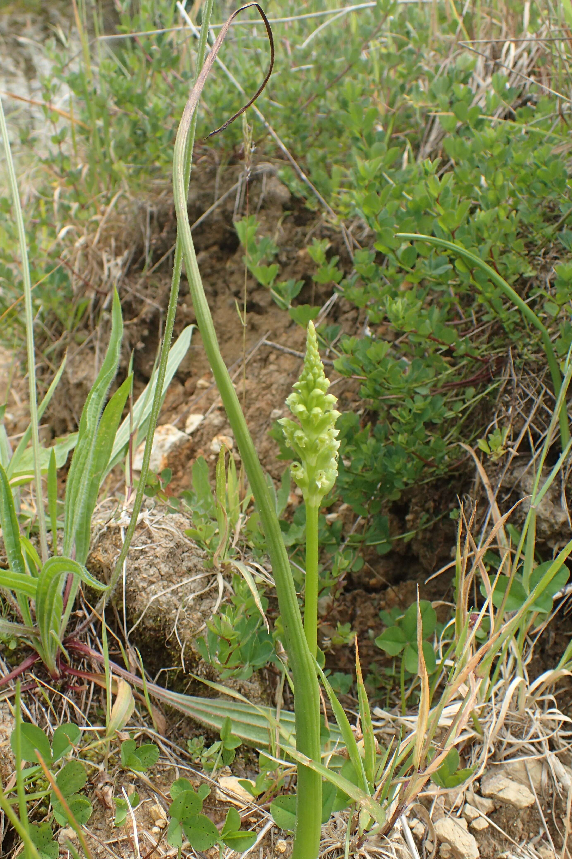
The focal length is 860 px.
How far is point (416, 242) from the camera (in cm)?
26.6
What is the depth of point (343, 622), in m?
0.27
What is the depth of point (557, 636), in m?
0.24
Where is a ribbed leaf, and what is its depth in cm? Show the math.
Position in the image: (89, 434)
Endpoints: (63, 552), (115, 289)
Apparent span = √((115 − 63)² + (552 − 289)²) = 268 px
Actual span ≈ 7.5 cm
Depth = focal length × actual span ÷ apparent span = 860 × 7.5 ÷ 268 = 24.1 cm
